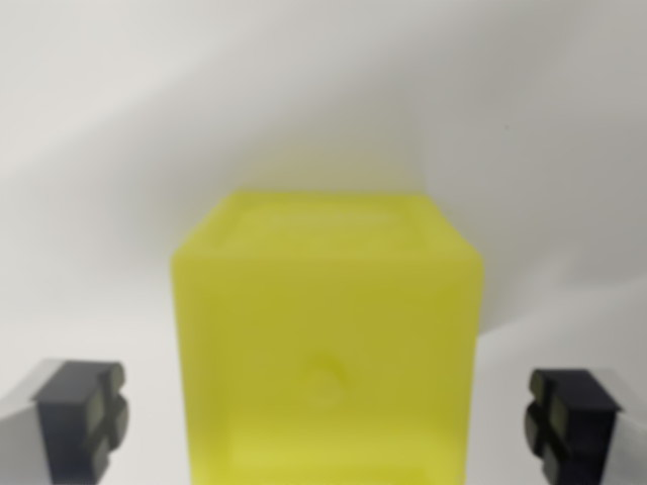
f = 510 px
Prompt: how far away is the surface at (x=110, y=36) from the camera in this shot
A) 5.2 inches B) 2.6 inches C) 21.1 inches D) 10.4 inches
Response: A

Prompt: What's the z-distance of the surface at (x=116, y=229) from the camera?
A) 8.3 inches B) 5.7 inches
Response: B

Prompt: Figure out whether the surface at (x=101, y=358) or the surface at (x=446, y=411) is nearer the camera.
A) the surface at (x=101, y=358) B) the surface at (x=446, y=411)
Response: B

